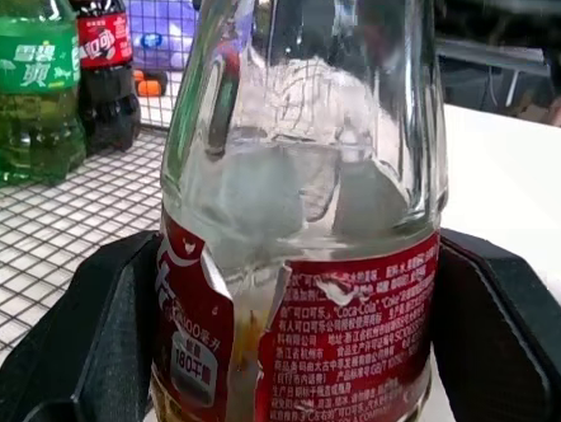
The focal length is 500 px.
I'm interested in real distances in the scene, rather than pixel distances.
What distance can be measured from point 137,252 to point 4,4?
26.1 centimetres

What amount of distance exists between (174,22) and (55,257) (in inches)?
17.49

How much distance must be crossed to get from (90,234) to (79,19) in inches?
5.93

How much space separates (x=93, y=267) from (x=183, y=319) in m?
0.016

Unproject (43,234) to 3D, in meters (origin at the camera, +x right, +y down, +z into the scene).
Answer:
(-0.131, 0.013, 0.270)

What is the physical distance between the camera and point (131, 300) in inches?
3.09

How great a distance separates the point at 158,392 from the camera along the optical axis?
0.088m

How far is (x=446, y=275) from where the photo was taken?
86 millimetres

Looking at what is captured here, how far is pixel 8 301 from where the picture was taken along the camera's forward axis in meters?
0.217

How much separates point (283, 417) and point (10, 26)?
11.16 inches

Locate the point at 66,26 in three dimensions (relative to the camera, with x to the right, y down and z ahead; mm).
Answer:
(-128, -111, 291)

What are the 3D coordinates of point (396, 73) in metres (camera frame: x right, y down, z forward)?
(0.017, -0.020, 0.075)

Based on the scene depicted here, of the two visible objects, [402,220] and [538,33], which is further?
[538,33]

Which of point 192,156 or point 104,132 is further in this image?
point 104,132

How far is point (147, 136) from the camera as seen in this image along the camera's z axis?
0.420 metres

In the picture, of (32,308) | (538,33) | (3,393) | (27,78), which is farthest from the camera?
(27,78)

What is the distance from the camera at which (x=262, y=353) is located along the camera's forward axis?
7.2 centimetres

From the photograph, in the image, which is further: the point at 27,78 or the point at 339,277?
the point at 27,78

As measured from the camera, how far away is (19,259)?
245 mm

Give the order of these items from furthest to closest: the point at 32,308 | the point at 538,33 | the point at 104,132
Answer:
the point at 104,132 → the point at 32,308 → the point at 538,33

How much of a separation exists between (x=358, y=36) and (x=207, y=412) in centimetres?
6.2

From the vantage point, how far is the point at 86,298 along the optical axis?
7.1cm

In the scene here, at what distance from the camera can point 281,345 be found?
7.2 centimetres
